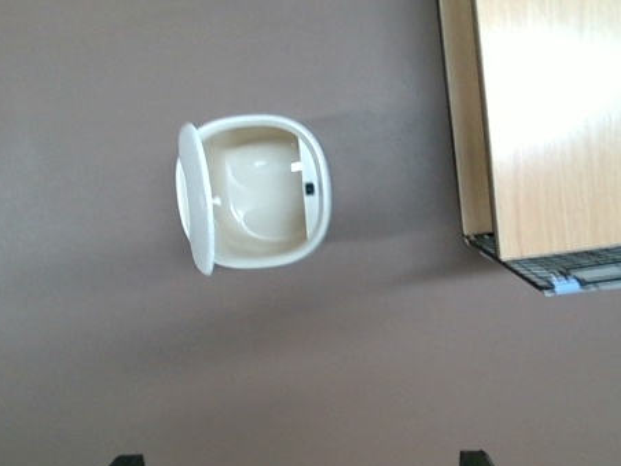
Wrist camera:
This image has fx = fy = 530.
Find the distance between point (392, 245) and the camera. Roughly 59.1 cm.
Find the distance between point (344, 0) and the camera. Roughly 56.4 cm.
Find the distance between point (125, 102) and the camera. Roughly 59.8 cm.
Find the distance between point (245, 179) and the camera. Roughly 59.2 cm.
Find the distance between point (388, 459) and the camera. Roughly 62.3 cm.
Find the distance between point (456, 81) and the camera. Roughly 54.7 cm.
